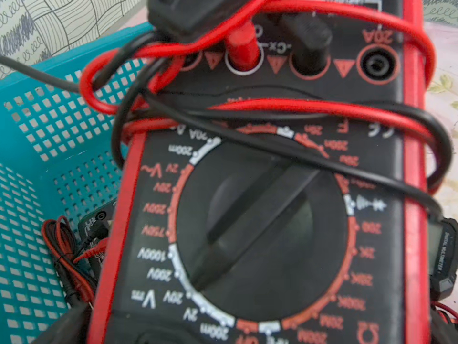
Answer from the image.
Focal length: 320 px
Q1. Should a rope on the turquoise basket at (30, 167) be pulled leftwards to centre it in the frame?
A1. no

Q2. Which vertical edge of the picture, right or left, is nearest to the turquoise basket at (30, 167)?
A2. left

